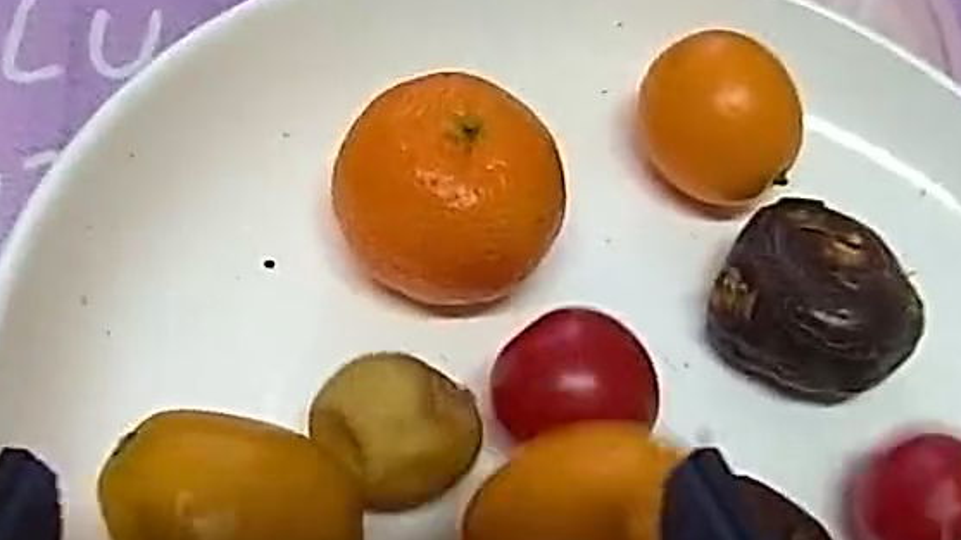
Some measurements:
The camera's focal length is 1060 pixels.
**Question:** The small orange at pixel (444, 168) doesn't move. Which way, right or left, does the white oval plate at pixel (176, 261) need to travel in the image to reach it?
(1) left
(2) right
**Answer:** 2

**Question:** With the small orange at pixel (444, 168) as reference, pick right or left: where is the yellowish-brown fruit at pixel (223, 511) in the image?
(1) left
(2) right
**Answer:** 1

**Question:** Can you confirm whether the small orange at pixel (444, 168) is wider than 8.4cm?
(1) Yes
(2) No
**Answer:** 2

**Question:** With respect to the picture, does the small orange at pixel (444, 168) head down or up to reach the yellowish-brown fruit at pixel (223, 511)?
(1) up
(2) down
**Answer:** 2

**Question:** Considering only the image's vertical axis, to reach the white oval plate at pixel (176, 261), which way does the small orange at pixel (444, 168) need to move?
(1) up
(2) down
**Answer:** 2

